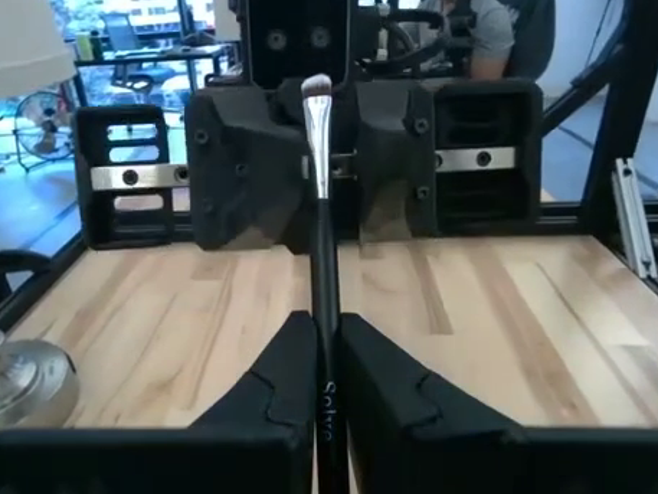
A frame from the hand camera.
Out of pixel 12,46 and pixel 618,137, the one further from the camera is pixel 618,137.
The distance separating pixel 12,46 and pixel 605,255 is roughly 65.2 centimetres.
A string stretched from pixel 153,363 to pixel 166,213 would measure 30.9 centimetres.
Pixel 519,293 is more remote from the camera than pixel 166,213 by 35.7 centimetres.
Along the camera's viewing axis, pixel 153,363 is 44.7 centimetres out.
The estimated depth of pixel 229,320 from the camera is 51.0 centimetres.
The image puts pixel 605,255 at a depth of 61.7 centimetres.
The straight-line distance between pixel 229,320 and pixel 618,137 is 51.7 centimetres.
